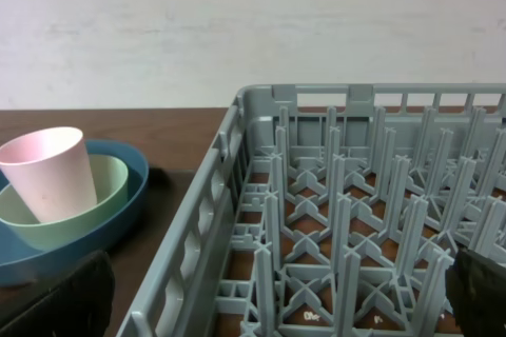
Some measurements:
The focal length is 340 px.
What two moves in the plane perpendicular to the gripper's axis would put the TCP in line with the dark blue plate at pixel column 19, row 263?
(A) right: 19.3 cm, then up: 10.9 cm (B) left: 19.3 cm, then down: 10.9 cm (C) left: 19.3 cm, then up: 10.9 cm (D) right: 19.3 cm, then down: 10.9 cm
B

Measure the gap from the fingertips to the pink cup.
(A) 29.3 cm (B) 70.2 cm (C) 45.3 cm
A

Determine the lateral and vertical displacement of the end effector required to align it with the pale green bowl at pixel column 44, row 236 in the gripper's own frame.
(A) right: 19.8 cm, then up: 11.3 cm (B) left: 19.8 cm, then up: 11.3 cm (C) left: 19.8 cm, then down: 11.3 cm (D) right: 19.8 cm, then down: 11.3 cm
C

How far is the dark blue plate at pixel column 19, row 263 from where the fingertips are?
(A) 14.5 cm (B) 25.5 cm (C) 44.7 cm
B

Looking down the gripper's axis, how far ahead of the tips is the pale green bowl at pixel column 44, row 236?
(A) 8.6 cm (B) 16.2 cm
B

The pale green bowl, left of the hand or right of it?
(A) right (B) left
B

